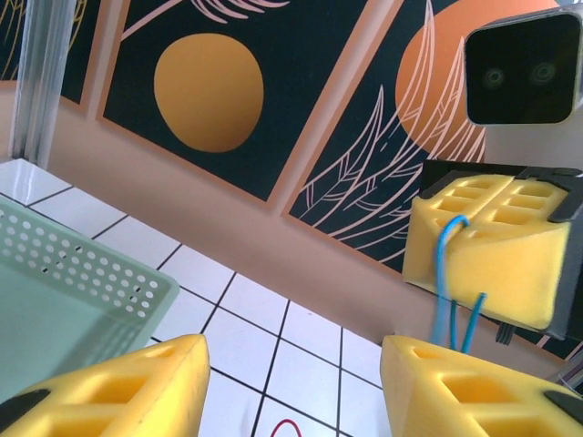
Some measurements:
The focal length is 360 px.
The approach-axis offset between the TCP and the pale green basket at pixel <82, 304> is 25.2 centimeters.
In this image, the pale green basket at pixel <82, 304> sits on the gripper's left.
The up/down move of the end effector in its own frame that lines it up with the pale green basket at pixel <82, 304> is 19.4 centimeters down.
